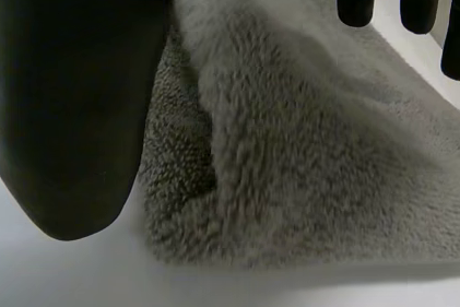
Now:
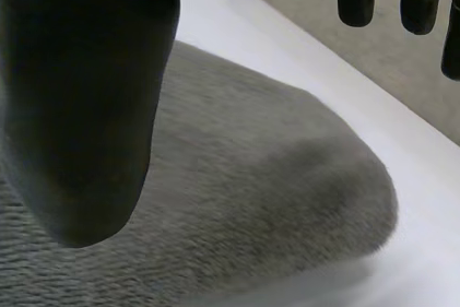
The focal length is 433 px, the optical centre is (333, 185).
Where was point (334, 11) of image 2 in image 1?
out of view
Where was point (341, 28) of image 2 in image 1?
out of view
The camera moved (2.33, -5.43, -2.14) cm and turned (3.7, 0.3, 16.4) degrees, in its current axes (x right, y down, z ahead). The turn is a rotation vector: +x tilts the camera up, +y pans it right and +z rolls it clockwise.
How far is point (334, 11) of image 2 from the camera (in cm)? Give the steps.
Match in image 1: out of view, so can't triangulate
Estimated depth ≈ 77.7 cm
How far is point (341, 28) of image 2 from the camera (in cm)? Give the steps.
Match in image 1: out of view, so can't triangulate
Estimated depth ≈ 77.3 cm
